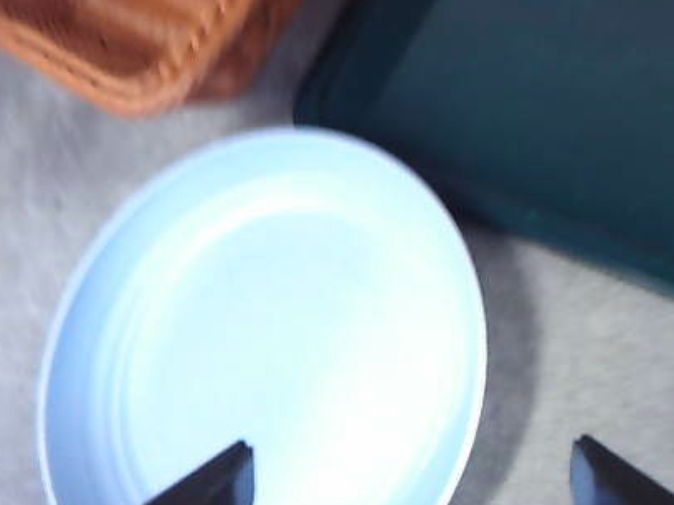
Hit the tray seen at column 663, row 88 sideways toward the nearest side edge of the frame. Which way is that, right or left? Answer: Right.
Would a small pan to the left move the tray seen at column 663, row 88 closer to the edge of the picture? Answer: Yes.
